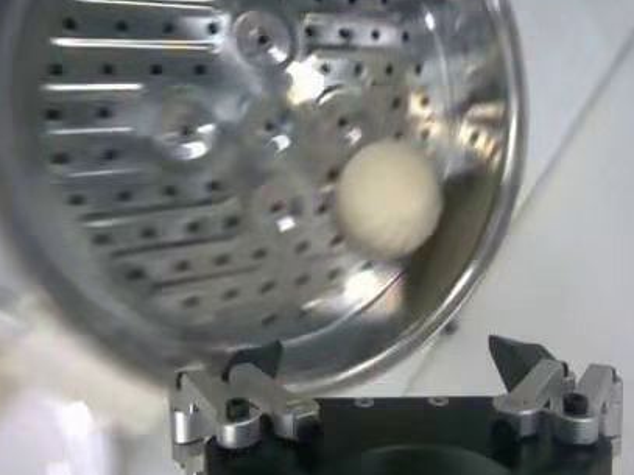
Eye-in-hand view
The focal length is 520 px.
Q: How much distance separates the camera from the surface at column 120, row 449?
A: Around 0.459 meters.
Q: How much distance separates the camera from the surface at column 483, row 341?
A: Around 0.562 meters.
Q: How much distance separates the camera from the surface at column 461, row 430?
A: Around 0.146 meters.
